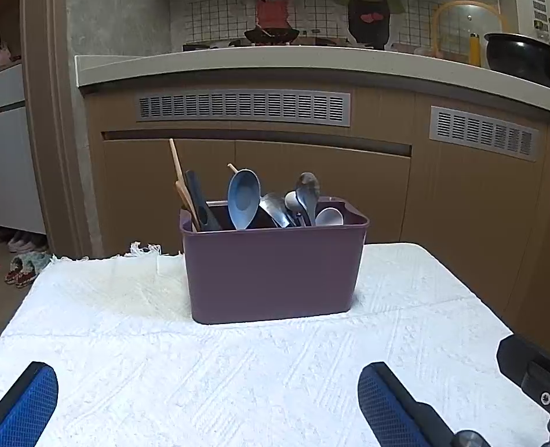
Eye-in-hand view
What is the depth value of pixel <70, 153>? Round it. Answer in a sentence.

In camera coordinates, pixel <70, 153> has a depth of 38 inches.

What is the direct line distance between pixel <394, 55> and pixel <74, 407>? Round it. Answer in a sentence.

The distance of pixel <394, 55> from pixel <74, 407> is about 33 inches.

how far away is pixel <220, 74> from the camera in this shot
Round it. Answer in a sentence.

The depth at pixel <220, 74> is 33 inches.

camera to pixel <121, 26> distance pls
Round it. Answer in a sentence.

The camera is separated from pixel <121, 26> by 43 inches.

Is pixel <74, 407> nearer the camera than pixel <394, 55> is?

Yes

how far away is pixel <201, 436> from the camera in this shot
Round it. Answer in a sentence.

The depth of pixel <201, 436> is 9 inches.

Depth reading at pixel <483, 245>? Round it. Answer in a sentence.

From where the picture was taken, pixel <483, 245> is about 32 inches away.

Roughly how far is pixel <220, 74> from pixel <121, 26> in the actual scene? Round it. Answer in a sentence.

distance from pixel <220, 74> to pixel <121, 26> is roughly 23 inches

